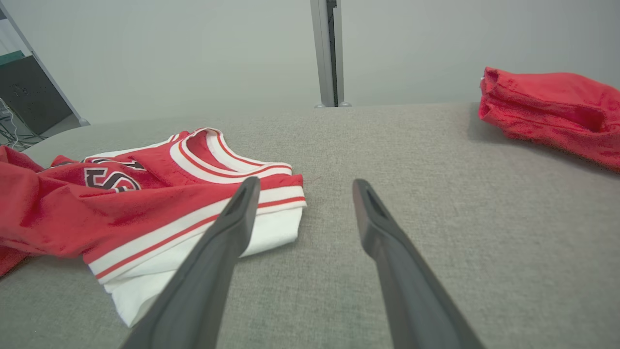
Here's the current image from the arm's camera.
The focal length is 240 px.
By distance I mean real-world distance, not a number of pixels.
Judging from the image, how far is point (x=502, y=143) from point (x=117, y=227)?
0.347 meters.
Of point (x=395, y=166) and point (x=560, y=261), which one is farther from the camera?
Point (x=395, y=166).
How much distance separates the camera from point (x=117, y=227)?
0.172 meters.
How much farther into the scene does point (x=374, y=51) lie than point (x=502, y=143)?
0.328 meters.
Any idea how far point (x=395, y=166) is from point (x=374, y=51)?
0.447 meters.
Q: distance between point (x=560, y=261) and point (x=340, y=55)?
0.566 meters.
